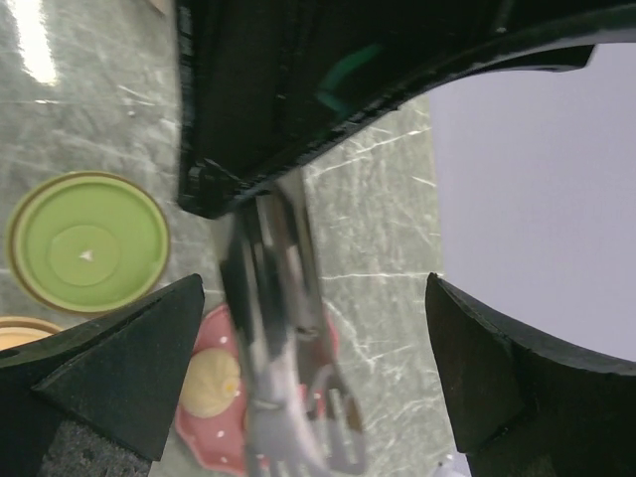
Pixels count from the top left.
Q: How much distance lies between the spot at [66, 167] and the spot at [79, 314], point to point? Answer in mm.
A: 113 millimeters
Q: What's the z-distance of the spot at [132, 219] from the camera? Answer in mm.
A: 322 millimeters
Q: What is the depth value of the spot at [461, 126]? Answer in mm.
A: 592 millimeters
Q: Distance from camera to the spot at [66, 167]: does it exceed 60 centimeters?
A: No
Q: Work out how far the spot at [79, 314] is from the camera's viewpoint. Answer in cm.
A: 29.1 centimeters
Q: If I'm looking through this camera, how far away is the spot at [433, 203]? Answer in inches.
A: 25.0 inches
